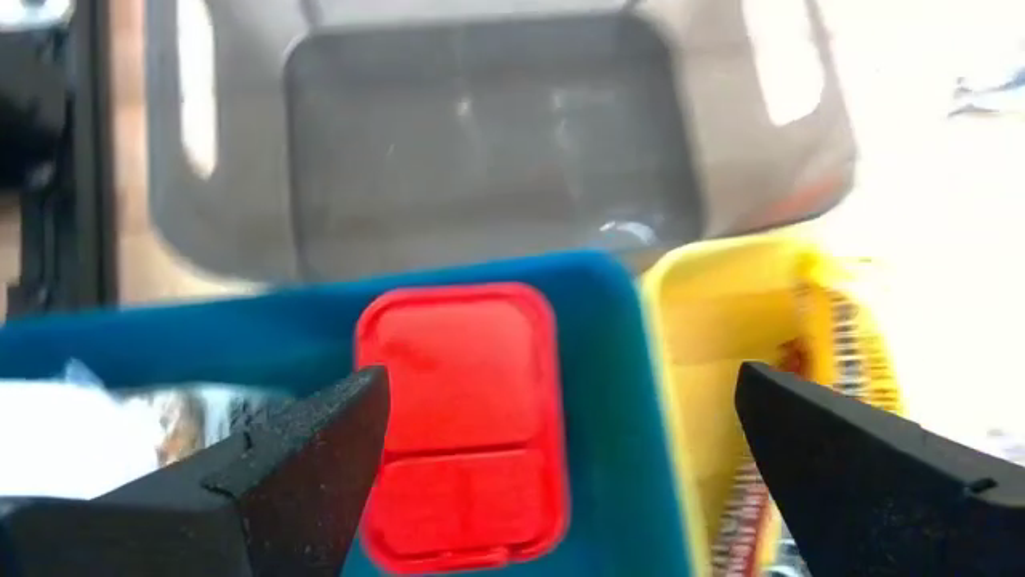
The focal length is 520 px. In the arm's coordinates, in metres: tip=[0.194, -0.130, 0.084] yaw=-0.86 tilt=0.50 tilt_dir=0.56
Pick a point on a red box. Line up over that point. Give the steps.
Red box: pixel (466, 420)
Where the gripper would land: (550, 382)
Error right in the image ≈ -0.021 m
Error up in the image ≈ -0.009 m
Image right, in the arm's axes = (cos(yaw), sin(yaw)) = (cos(-0.86), sin(-0.86)) = (0.652, -0.758)
Image up, in the arm's axes = (-sin(yaw), cos(yaw)) = (0.758, 0.652)
Move = error right · image right + error up · image up = -0.021 · (0.652, -0.758) + (-0.009) · (0.758, 0.652) = (-0.021, 0.010) m
Target = tip + move = (0.194, -0.130) + (-0.021, 0.010) = (0.173, -0.120) m
Distance to move = √((-0.021)² + 0.010²) = 0.023 m
Lined up before the move (within 0.02 m)? 0.023 ≥ 0.02, so no
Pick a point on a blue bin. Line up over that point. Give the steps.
Blue bin: pixel (617, 305)
Where the gripper would land: (550, 382)
Error right in the image ≈ 0.023 m
Error up in the image ≈ 0.022 m
Image right, in the arm's axes = (cos(yaw), sin(yaw)) = (cos(-0.86), sin(-0.86)) = (0.652, -0.758)
Image up, in the arm's axes = (-sin(yaw), cos(yaw)) = (0.758, 0.652)
Move = error right · image right + error up · image up = 0.023 · (0.652, -0.758) + 0.022 · (0.758, 0.652) = (0.032, -0.003) m
Target = tip + move = (0.194, -0.130) + (0.032, -0.003) = (0.226, -0.133) m
Distance to move = √(0.032² + (-0.003)²) = 0.032 m
Lined up before the move (within 0.02 m)? 0.032 ≥ 0.02, so no
